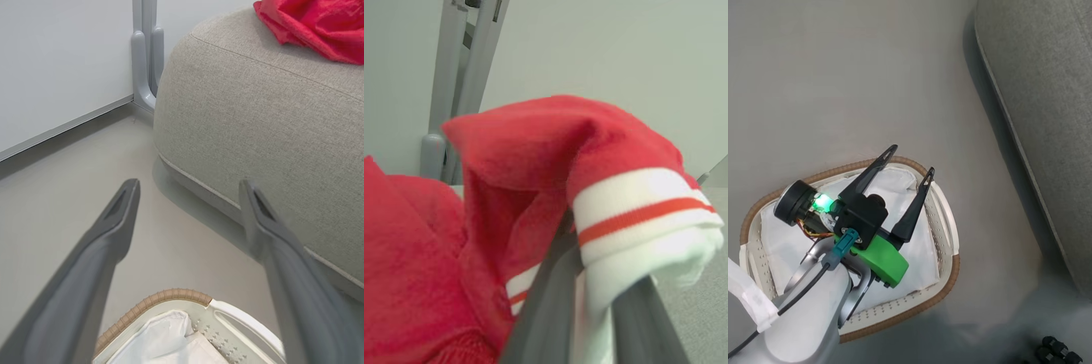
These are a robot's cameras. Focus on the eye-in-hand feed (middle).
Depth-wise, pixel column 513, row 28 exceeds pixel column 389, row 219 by 279 mm.
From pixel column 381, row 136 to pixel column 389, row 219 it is 431 mm.
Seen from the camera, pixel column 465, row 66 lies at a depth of 441 mm.
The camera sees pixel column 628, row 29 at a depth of 454 mm.
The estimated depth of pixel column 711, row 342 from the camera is 237 mm.
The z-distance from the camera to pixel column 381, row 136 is 490 mm.
